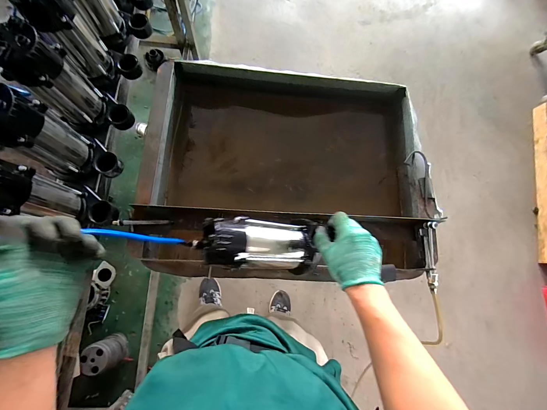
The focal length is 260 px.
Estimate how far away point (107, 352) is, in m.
1.10
